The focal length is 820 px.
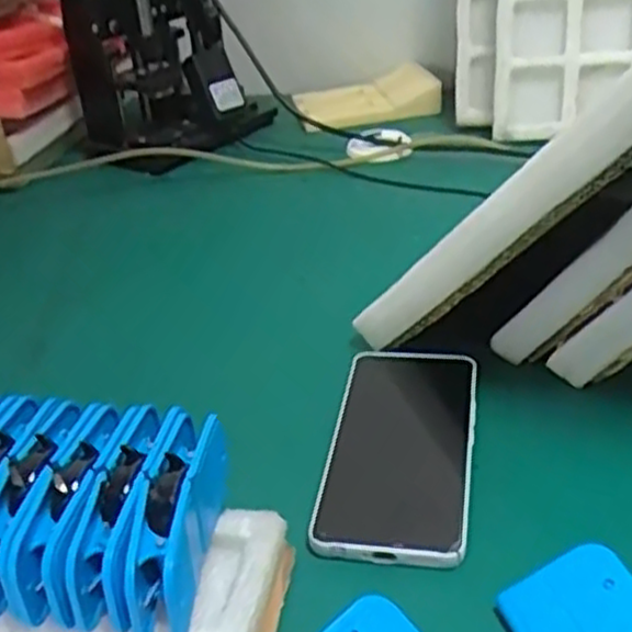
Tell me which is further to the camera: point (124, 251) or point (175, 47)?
point (175, 47)

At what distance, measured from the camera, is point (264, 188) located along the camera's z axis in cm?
87.8

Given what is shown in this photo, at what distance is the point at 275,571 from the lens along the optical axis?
0.385 meters

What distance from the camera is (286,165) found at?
0.901m

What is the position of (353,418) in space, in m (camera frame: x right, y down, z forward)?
(0.030, 0.082, 0.655)

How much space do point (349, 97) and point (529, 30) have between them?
25.4cm

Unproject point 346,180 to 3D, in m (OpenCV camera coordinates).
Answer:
(0.033, -0.147, 0.894)

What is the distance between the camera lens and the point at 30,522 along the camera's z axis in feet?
1.114

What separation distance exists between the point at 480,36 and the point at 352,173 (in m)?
0.212

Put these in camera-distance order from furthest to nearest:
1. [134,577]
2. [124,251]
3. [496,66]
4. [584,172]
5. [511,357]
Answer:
1. [496,66]
2. [124,251]
3. [511,357]
4. [584,172]
5. [134,577]

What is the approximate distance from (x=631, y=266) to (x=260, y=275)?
0.465 metres

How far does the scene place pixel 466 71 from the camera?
0.929 m

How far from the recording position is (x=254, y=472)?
0.877 meters

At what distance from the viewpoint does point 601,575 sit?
1.154 ft

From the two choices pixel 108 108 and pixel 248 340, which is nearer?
pixel 248 340

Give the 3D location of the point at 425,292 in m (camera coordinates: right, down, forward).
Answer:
(0.067, -0.014, 0.505)

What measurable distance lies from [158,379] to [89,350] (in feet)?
0.305

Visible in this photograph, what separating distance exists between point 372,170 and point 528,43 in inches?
8.15

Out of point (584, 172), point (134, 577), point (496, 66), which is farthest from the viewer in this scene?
point (496, 66)

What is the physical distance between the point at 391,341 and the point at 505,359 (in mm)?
76

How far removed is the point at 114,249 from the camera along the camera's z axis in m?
0.776

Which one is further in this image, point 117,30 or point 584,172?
point 117,30

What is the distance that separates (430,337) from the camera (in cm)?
54.7
